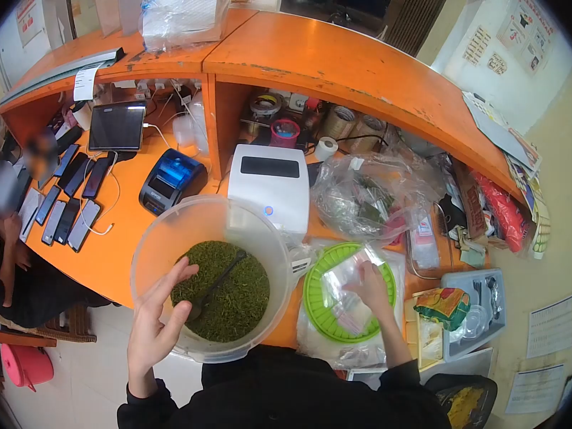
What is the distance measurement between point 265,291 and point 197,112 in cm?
46.5

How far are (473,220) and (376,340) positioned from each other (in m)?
0.51

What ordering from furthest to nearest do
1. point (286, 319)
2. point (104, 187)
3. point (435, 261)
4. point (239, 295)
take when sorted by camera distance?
point (435, 261), point (104, 187), point (286, 319), point (239, 295)

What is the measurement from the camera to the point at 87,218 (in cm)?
47.4

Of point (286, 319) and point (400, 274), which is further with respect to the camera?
point (400, 274)

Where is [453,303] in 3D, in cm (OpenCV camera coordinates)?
(41.0, 21.5, 38.8)

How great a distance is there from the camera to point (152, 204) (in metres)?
0.50

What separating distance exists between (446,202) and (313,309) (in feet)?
2.16

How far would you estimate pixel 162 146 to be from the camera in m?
0.66

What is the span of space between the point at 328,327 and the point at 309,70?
0.51 meters

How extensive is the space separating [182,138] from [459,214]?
3.308ft

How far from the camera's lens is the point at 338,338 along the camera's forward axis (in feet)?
1.48

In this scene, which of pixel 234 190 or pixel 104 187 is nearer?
pixel 234 190

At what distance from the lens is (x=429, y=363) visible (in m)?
0.42

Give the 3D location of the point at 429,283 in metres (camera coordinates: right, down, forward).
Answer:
(0.486, 0.228, 0.600)

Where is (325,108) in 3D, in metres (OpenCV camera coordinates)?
(0.133, -0.356, 0.669)

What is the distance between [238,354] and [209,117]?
1.427ft

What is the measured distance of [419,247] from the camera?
63.0cm

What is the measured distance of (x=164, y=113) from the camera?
72.1 centimetres

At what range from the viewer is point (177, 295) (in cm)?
39.9

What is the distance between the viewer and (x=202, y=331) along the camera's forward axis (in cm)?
36.0

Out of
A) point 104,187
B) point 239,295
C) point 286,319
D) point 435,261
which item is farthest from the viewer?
point 435,261

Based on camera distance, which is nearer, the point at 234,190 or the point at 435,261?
the point at 234,190
